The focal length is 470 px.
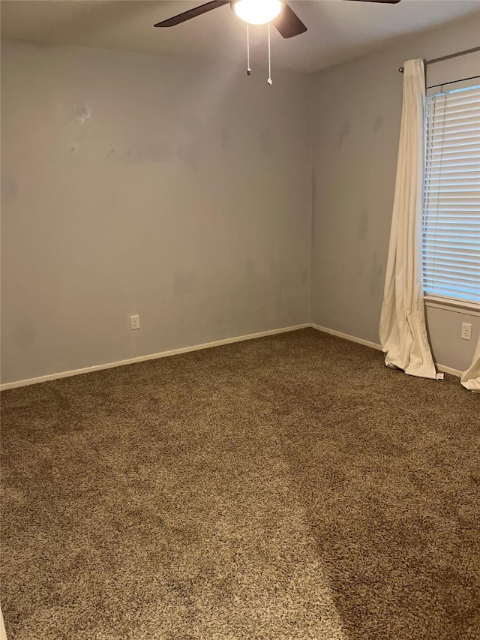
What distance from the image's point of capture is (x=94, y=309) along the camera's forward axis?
3.72 m

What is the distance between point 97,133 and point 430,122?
241cm

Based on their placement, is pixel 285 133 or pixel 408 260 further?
pixel 285 133

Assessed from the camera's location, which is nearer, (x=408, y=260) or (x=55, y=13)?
(x=55, y=13)

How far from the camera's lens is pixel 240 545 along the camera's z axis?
6.12 feet

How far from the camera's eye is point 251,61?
3791 mm

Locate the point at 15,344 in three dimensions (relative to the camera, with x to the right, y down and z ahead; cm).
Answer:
(-165, 18, 347)

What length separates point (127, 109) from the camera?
11.6ft

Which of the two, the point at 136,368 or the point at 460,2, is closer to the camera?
the point at 460,2

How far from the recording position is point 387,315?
3760mm

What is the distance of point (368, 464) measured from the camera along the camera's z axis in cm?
238

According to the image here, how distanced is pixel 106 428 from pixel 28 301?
1254mm

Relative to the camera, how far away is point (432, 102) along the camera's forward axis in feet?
10.9

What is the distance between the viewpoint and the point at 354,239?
418 centimetres

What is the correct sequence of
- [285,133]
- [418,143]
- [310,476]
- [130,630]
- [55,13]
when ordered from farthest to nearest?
[285,133] > [418,143] > [55,13] > [310,476] > [130,630]

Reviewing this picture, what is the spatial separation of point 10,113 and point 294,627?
3.37 metres

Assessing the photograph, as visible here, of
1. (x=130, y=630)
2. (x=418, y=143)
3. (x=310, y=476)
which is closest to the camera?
(x=130, y=630)

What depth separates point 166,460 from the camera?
2477 millimetres

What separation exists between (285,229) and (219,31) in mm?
1826

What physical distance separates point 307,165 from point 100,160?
6.38 ft

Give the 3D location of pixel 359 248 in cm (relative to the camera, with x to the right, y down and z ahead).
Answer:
(105, -63, 414)

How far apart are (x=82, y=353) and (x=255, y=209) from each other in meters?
1.94

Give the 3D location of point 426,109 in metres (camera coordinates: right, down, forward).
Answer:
(1.33, -1.49, 3.36)
